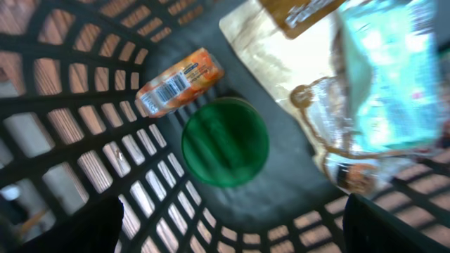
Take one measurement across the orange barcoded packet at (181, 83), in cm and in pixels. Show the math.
True size ≈ 7.7 cm
Edge pixels: (142, 110), (216, 60)
Size in pixels = √((216 - 142)² + (110 - 60)²) = 89 px
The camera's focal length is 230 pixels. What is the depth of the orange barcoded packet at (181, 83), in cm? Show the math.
Distance = focal length × true size / size in pixels = 230 × 7.7 / 89 = 19.9 cm
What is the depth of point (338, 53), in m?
0.20
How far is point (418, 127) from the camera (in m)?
0.18
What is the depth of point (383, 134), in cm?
17.9
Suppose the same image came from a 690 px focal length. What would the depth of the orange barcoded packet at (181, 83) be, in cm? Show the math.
Distance = focal length × true size / size in pixels = 690 × 7.7 / 89 = 59.7 cm
